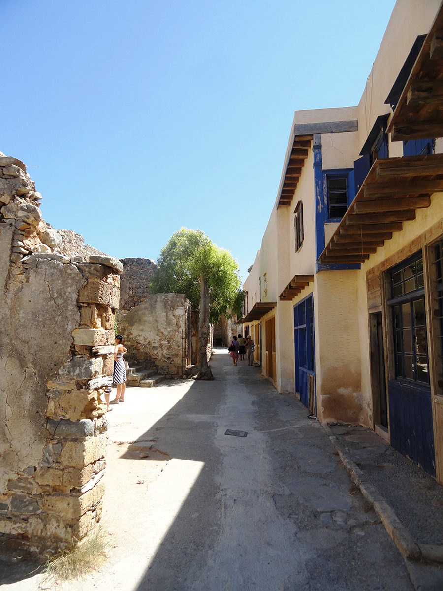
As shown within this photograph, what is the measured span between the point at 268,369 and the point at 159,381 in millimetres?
4258

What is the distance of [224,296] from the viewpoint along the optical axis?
15.9 meters

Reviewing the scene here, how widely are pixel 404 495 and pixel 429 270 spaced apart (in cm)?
254

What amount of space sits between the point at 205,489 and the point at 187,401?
5511 mm

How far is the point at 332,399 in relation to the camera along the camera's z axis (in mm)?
7016

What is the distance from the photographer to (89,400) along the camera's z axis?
325 centimetres

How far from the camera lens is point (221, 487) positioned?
4418 mm

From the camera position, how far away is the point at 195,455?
5.46 meters

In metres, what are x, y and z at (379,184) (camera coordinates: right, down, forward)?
(1.61, -1.13, 3.71)

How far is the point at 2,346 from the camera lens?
3.40 m

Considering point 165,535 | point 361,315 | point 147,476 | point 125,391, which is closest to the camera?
point 165,535

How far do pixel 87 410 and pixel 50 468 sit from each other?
590 millimetres

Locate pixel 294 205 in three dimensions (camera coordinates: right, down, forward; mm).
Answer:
(2085, -2577, 10383)

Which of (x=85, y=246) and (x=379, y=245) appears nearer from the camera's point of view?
(x=379, y=245)

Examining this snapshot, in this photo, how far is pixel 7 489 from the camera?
333 cm

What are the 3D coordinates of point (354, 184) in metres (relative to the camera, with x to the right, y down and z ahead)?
(2.63, -2.20, 7.23)

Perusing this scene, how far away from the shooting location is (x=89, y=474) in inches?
130

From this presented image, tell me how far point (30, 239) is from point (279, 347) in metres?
8.55

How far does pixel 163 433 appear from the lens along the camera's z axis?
6.62m

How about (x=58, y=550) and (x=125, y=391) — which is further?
(x=125, y=391)

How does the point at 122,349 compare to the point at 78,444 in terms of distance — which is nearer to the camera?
the point at 78,444

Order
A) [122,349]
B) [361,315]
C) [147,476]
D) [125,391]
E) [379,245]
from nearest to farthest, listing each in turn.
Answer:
1. [147,476]
2. [379,245]
3. [361,315]
4. [122,349]
5. [125,391]

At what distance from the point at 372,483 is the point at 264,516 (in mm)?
1430
